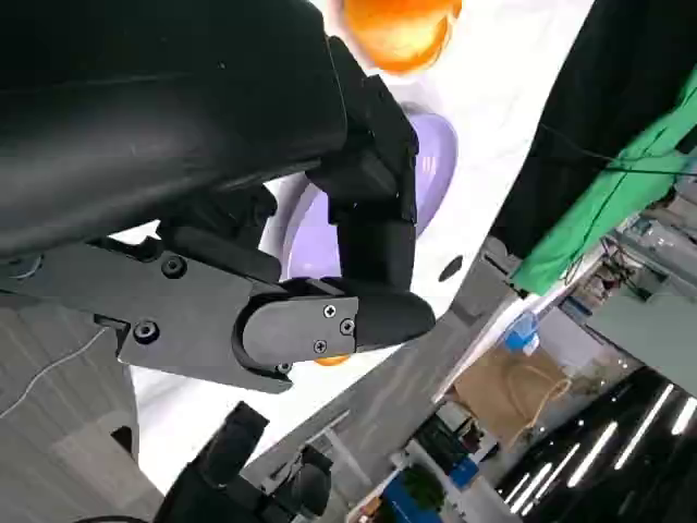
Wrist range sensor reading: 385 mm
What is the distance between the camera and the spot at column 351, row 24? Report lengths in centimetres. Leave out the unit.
23.9
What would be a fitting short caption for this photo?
Robot gripper over a white table
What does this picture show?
A black and grey robot gripper reaches over a white tabletop in a cluttered indoor workspace, seen at a tilted angle.
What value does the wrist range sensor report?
The wrist range sensor reports 385 mm.
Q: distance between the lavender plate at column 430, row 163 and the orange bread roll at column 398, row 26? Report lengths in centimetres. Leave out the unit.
17.6
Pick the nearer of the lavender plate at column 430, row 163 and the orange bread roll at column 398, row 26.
orange bread roll
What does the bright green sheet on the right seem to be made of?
Fabric
